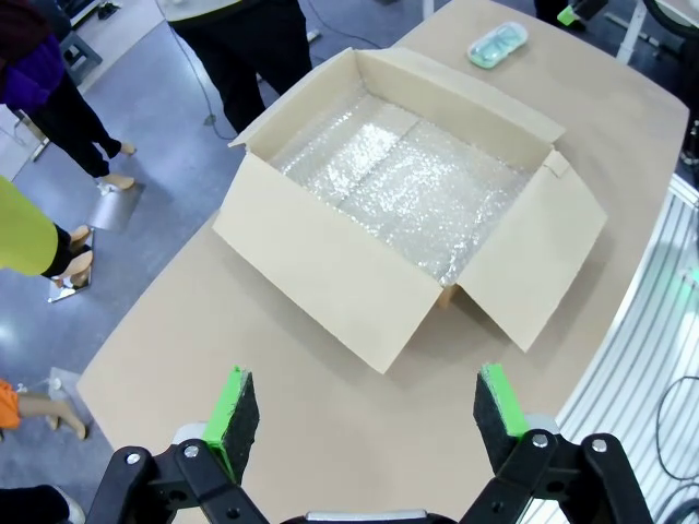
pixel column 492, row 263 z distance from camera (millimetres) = 431
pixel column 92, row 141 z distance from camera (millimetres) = 1812
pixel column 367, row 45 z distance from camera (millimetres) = 2011
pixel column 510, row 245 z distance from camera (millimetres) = 439
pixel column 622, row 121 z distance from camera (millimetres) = 585
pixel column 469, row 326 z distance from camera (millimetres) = 501
